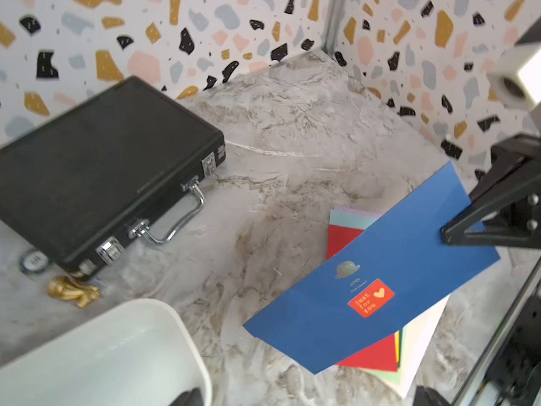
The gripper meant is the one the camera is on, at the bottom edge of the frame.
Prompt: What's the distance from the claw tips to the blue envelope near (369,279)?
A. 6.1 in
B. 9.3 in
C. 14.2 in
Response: A.

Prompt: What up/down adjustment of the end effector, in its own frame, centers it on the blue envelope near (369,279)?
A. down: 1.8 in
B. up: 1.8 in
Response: A.

